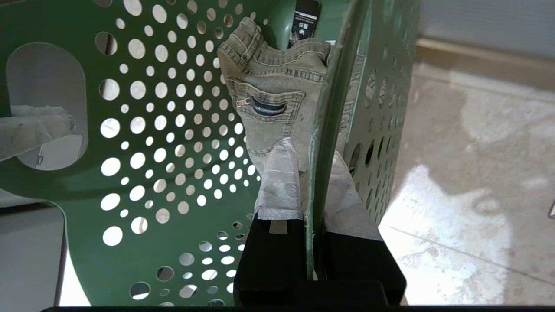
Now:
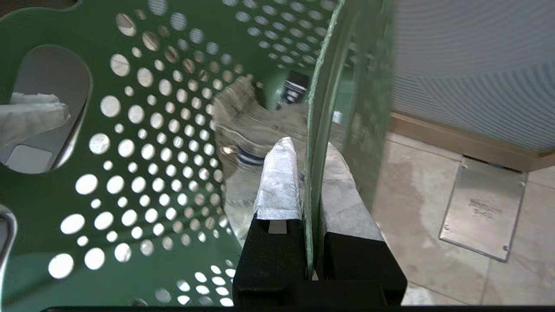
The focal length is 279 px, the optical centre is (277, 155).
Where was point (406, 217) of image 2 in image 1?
[495, 183]
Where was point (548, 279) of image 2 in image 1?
out of view
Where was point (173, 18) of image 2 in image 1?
out of view
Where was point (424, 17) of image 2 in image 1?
out of view
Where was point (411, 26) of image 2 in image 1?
out of view
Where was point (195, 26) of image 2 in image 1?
out of view
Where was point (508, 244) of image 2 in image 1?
out of view
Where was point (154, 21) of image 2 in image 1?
out of view
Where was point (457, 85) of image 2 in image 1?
out of view
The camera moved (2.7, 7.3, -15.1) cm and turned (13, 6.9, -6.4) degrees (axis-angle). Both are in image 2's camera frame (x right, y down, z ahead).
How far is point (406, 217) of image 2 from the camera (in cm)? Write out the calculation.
In image 1: (495, 183)
Lens distortion: small
With the camera's turn undone = (495, 183) rotated by (-13, -6.9, 6.4) degrees = (448, 267)
Disparity in y = 267 − 217 = 50 px
Pixels from centre = 267 − 155 = 112 px
Depth = (focal length × move down − pixels from centre × move ahead) / disparity = (279 × 7.3 − 112 × (-15.1)) / 50 = (2036.7 − (-1691.2)) / 50 = 3727.9 / 50 = 74.6 cm
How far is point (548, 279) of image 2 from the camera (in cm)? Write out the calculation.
In image 1: out of view, so can't triangulate
Depth ≈ 66.2 cm
